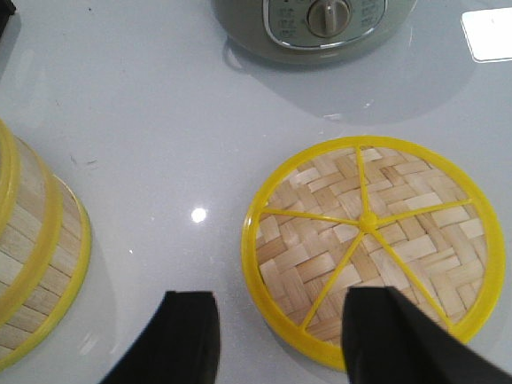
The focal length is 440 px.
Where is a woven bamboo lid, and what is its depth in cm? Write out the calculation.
Location: (420, 232)
Opposite edges: (246, 274), (495, 219)
Span in the image = √((495 - 246)² + (274 - 219)²) = 255 px
Actual span ≈ 21.9 cm
Distance = focal length × actual span / span in the image = 440 × 21.9 / 255 = 37.8 cm
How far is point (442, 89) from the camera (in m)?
0.48
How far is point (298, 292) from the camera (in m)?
0.36
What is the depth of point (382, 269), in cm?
34.7
